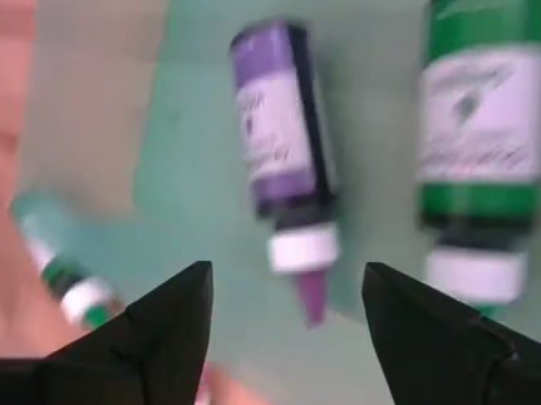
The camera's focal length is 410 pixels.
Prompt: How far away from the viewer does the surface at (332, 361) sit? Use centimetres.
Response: 18.5 cm or so.

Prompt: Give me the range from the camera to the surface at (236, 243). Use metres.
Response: Estimated at 0.211 m.

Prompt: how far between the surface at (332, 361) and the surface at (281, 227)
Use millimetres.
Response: About 69 mm apart.

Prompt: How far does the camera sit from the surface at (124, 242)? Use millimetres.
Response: Roughly 253 mm from the viewpoint.

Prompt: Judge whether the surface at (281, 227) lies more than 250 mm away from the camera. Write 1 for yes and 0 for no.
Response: 0

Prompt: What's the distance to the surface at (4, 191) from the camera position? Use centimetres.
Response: I'd say 32.8 cm.

